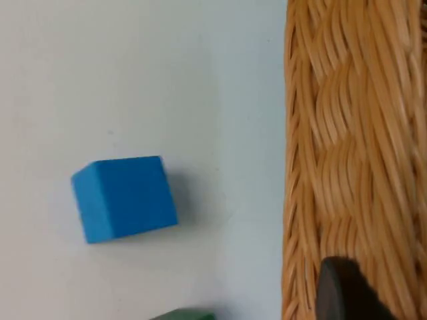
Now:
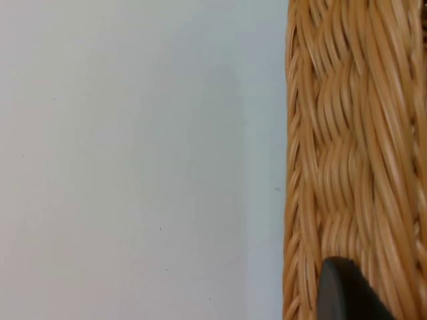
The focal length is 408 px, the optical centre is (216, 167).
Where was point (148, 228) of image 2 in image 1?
out of view
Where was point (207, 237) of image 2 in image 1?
out of view
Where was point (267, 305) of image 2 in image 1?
out of view
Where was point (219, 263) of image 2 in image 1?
out of view
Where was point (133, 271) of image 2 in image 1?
out of view
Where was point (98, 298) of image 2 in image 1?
out of view
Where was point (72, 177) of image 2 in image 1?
out of view
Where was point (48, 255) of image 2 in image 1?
out of view
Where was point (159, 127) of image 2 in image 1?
out of view
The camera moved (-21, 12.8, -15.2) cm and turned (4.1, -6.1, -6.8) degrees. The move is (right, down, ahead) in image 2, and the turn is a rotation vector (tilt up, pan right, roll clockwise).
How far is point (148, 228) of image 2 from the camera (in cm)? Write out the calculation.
Match in image 1: out of view, so can't triangulate
Depth by eye ≈ 30.8 cm
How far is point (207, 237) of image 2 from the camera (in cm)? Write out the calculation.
Match in image 1: out of view, so can't triangulate
Depth by eye ≈ 33.3 cm
